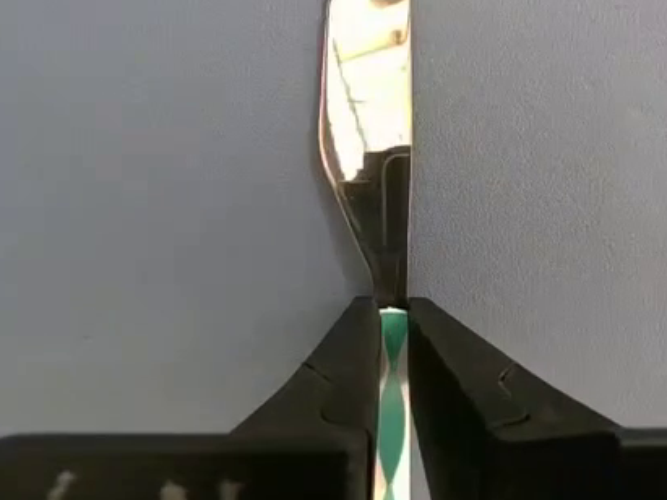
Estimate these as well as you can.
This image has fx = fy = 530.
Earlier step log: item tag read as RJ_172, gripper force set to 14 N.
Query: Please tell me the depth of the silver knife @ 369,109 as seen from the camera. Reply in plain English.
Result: The depth of the silver knife @ 369,109 is 0.098 m.
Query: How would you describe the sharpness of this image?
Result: Slightly soft or blurry
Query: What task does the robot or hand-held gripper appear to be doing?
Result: It seems to be picking up or putting down a piece of cutlery on a plain grey surface.
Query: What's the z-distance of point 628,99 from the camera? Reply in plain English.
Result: The picture puts point 628,99 at a depth of 0.098 m.
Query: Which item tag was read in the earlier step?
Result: RJ_172
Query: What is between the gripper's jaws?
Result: A knife with a patterned handle
